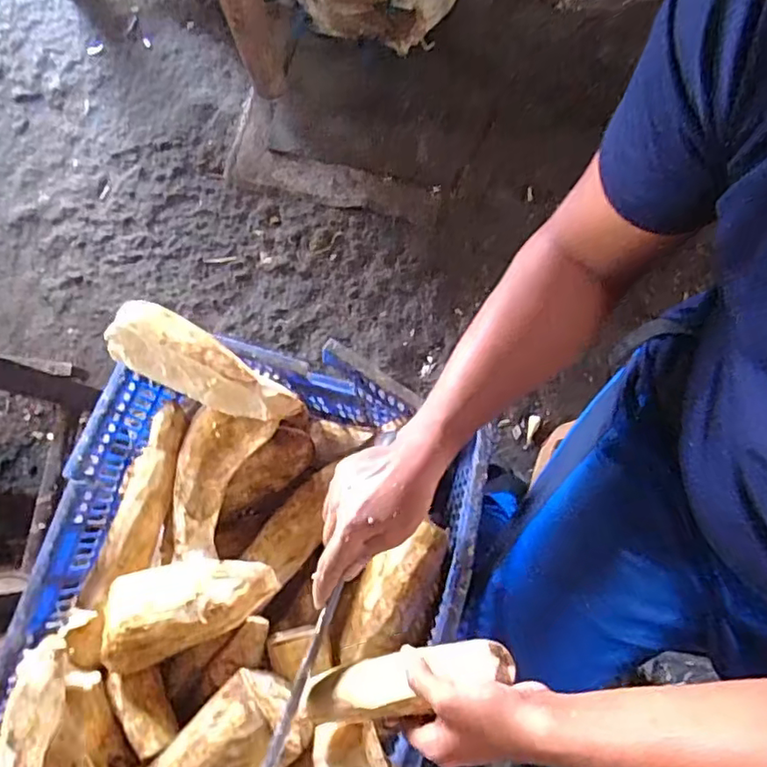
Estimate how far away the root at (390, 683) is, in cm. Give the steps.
Opposite edges: (304, 696), (515, 668)
True size ≈ 18.5 cm
Size in the image = √((515 − 304)² + (696 − 668)²) = 213 px
Focal length ≈ 590 px
Depth = focal length × true size / size in the image = 590 × 18.5 / 213 = 51.2 cm
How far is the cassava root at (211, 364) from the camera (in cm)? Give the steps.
Opposite edges: (117, 310), (298, 415)
True size ≈ 22.2 cm
Size in the image = √((298 − 117)² + (415 − 310)²) = 209 px
Depth = focal length × true size / size in the image = 590 × 22.2 / 209 = 62.7 cm
